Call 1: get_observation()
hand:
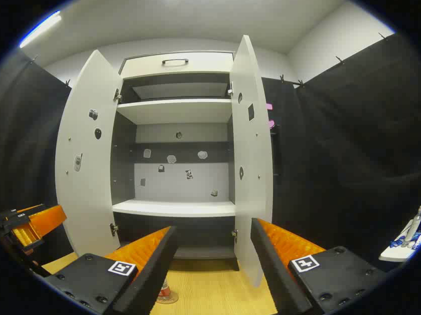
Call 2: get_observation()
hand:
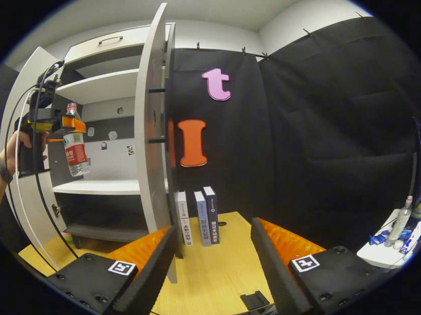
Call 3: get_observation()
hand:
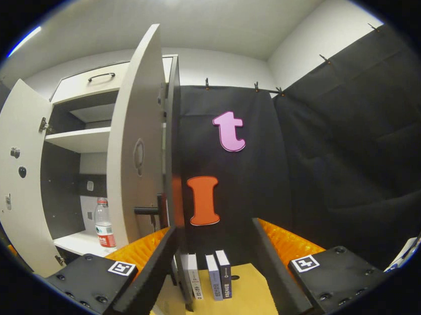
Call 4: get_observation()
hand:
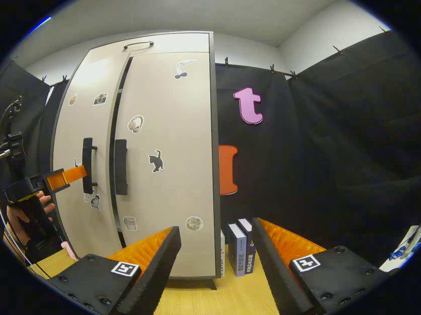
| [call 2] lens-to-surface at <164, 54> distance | 44.4 cm |
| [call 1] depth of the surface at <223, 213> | 51.1 cm |
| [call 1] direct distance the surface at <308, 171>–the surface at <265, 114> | 98.2 cm |
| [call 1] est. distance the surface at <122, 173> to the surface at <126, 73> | 53.2 cm |
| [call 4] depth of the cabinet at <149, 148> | 37.8 cm |
